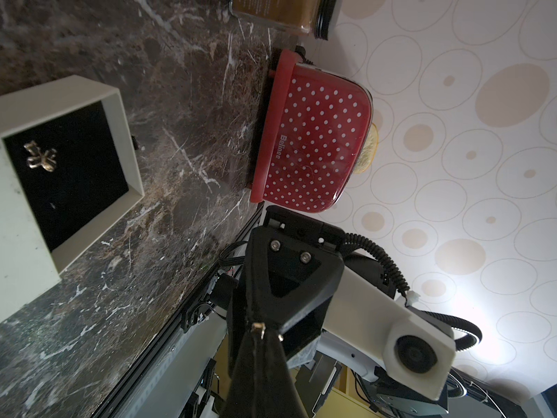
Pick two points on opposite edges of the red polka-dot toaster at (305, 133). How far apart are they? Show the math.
Real span ≈ 18.0 cm
Endpoints: (264, 125), (363, 144)
Span in pixels = √((363 - 264)² + (144 - 125)²) = 101 px
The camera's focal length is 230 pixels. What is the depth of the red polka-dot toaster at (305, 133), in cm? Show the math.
Distance from the camera = focal length · real span / span in pixels = 230 · 18.0 / 101 = 41.0 cm
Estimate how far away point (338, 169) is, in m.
0.441
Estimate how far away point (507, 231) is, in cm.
54.7
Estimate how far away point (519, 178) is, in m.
0.501
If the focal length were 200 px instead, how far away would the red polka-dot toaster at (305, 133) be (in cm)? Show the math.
Distance from the camera = focal length · real span / span in pixels = 200 · 18.0 / 101 = 35.6 cm
